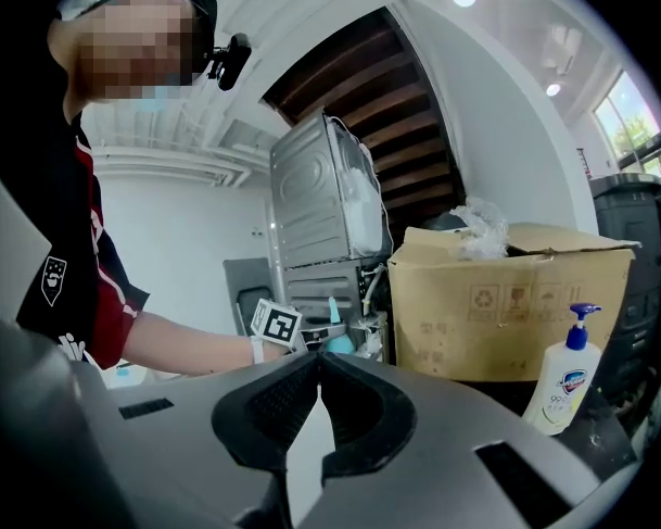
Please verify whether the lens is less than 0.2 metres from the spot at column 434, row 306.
No

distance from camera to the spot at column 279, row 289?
2.35 metres

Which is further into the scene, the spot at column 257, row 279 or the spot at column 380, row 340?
The spot at column 257, row 279

